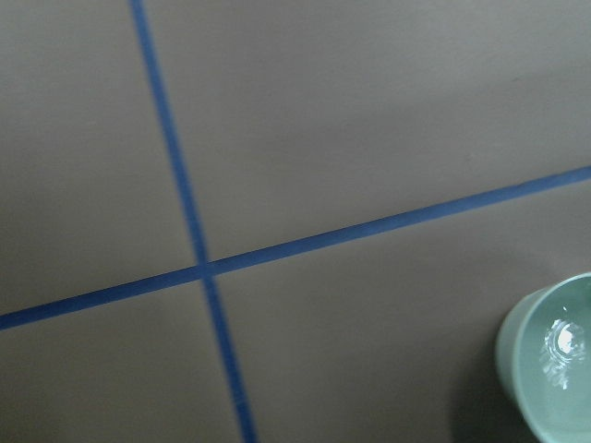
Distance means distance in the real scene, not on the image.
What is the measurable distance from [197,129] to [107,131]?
0.065 m

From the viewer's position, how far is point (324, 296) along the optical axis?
1.010 feet

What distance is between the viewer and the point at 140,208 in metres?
0.310

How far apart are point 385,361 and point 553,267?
0.465 ft

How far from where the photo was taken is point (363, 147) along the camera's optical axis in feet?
1.047

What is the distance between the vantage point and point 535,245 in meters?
0.315

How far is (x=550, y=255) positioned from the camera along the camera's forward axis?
0.315 metres

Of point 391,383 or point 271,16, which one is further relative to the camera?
point 271,16

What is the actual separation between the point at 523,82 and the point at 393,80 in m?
0.100

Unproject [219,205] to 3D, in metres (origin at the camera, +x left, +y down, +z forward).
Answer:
(0.056, -0.014, 0.312)

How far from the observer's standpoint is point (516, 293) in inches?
12.27

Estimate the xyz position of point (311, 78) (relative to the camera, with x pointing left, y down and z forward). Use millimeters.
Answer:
(-12, -109, 323)

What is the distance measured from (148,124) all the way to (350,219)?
0.538 ft

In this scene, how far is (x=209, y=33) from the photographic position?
324 mm

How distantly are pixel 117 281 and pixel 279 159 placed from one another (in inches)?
5.71

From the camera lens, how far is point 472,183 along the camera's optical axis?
1.045 ft

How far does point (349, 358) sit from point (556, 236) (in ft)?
0.581

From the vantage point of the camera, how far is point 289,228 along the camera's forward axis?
12.27 inches

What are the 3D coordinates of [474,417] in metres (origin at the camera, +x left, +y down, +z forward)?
(-0.126, 0.137, 0.302)
